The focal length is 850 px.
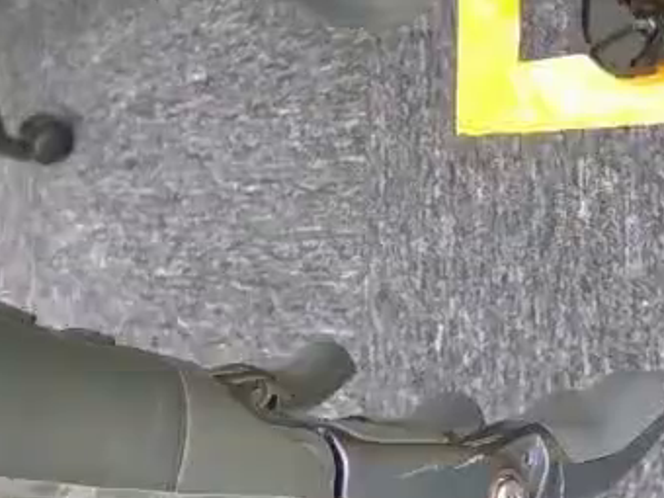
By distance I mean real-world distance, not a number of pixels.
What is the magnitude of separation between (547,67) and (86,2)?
594 mm

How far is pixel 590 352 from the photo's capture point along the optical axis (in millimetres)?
596

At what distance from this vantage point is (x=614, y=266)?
587mm

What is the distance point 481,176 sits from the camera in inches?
25.96

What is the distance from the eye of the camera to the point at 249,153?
82.7 centimetres

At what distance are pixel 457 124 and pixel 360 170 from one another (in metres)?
0.10

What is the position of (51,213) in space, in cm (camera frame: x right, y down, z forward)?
(-31.7, -4.3, 102.1)

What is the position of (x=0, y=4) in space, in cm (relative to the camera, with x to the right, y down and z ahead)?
(-41.2, -31.0, 110.4)

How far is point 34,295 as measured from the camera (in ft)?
3.40

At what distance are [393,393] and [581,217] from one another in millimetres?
218

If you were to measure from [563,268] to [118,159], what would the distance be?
1.758 feet

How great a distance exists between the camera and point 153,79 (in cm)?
91.8

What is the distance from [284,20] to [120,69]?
238 mm

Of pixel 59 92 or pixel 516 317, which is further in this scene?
pixel 59 92

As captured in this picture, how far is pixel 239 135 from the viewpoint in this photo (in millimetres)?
835

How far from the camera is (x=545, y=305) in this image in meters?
0.62

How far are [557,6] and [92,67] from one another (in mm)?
569

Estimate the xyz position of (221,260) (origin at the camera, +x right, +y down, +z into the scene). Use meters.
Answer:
(-0.103, 0.010, 0.843)

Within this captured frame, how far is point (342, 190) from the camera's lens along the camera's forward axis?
2.460ft
